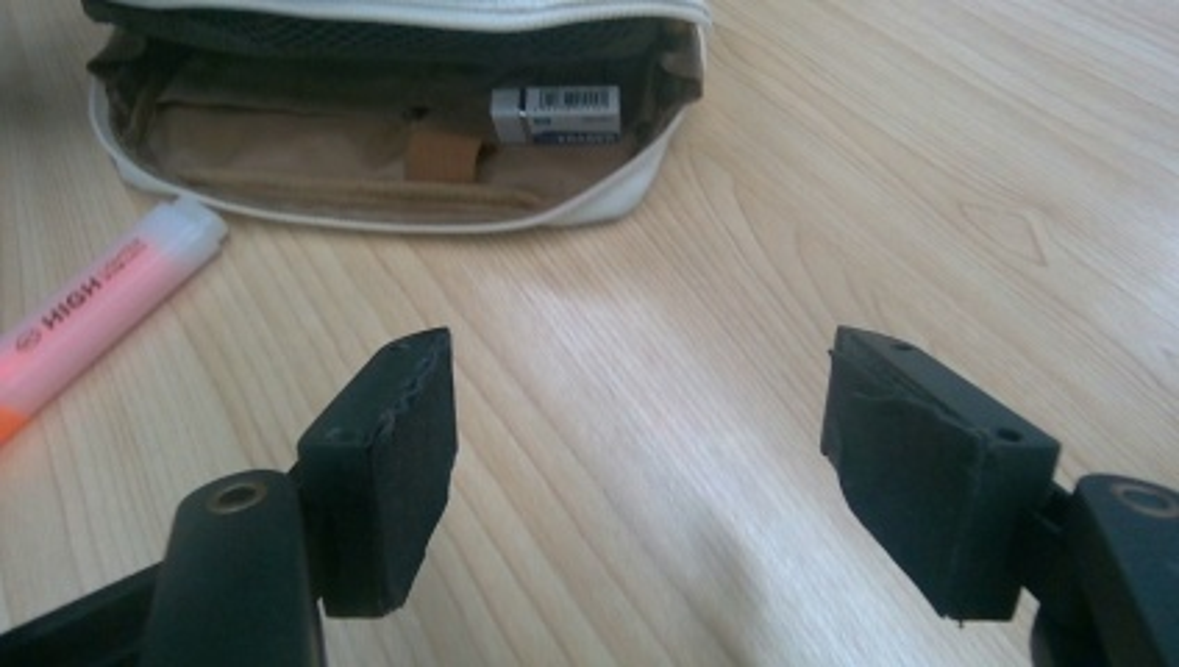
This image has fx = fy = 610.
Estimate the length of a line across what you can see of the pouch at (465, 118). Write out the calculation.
Actual size ≈ 21.5 cm
Opposite edges: (90, 118), (682, 118)
Apparent size = 682 - 90 = 592 px
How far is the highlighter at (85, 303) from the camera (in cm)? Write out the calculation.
Actual size ≈ 2.3 cm
Opposite edges: (68, 284), (118, 340)
Apparent size = √((118 - 68)² + (340 - 284)²) = 75 px
Depth = focal length × actual size / apparent size = 610 × 2.3 / 75 = 18.7 cm
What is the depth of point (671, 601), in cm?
14.6
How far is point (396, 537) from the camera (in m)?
0.07
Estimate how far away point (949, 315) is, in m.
0.18
